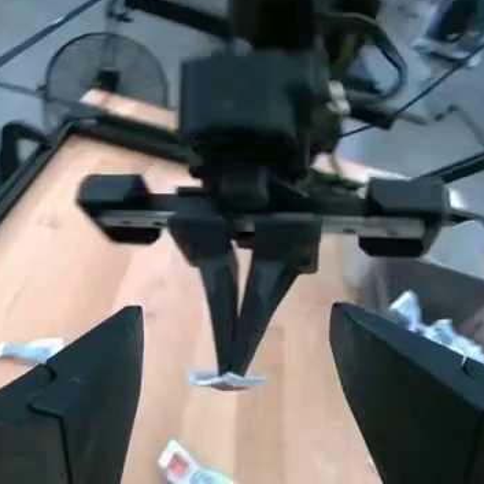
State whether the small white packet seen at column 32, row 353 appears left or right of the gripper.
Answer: left
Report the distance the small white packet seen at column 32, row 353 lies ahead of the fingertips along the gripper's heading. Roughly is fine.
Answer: 0.25 m
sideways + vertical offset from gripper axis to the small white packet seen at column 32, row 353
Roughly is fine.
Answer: left by 0.16 m; down by 0.18 m
